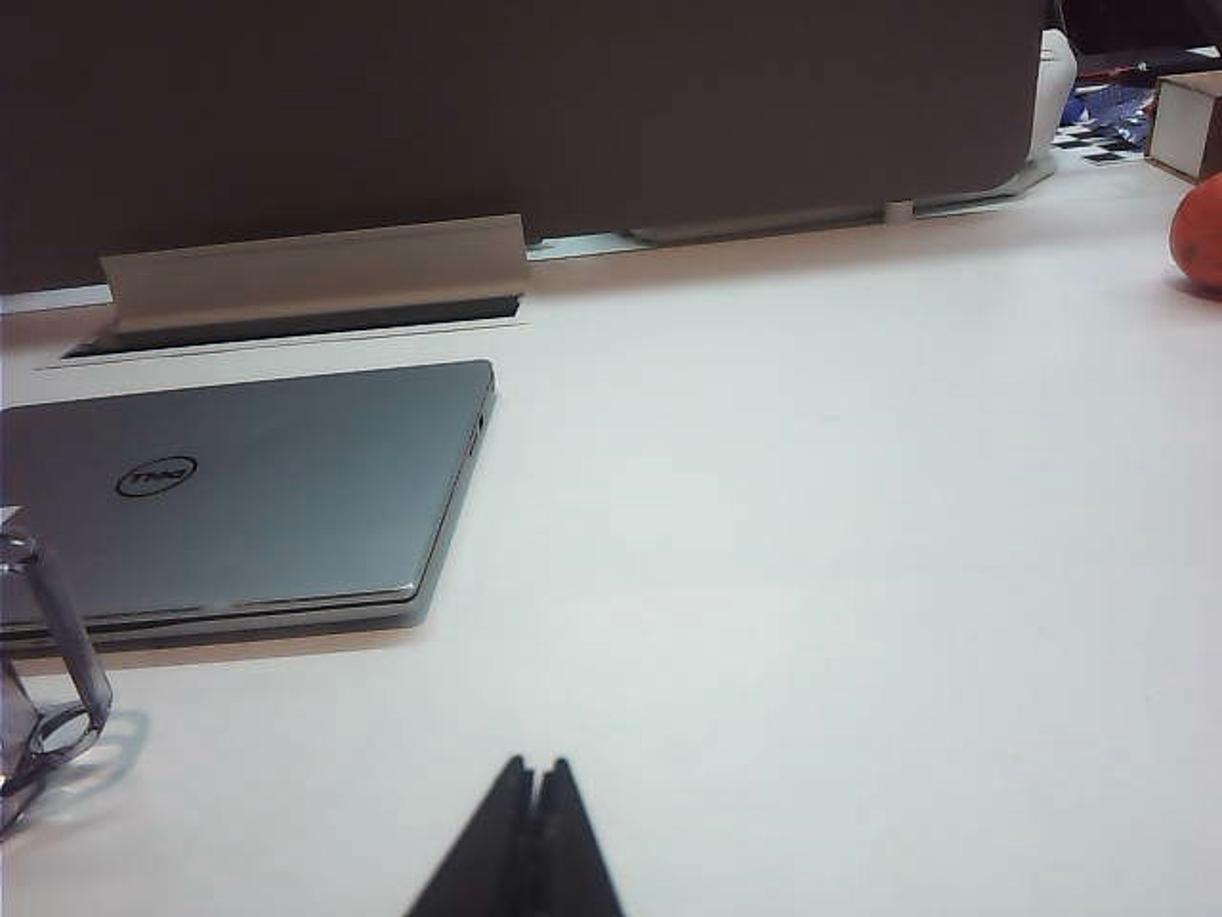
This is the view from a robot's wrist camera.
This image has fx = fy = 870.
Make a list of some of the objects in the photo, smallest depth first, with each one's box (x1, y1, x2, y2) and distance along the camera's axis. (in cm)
clear glass mug: [0, 529, 113, 837]; 30.0 cm
gray laptop: [0, 361, 493, 646]; 41.8 cm
black monitor: [0, 0, 1044, 292]; 71.7 cm
checkered board: [1052, 124, 1144, 164]; 88.6 cm

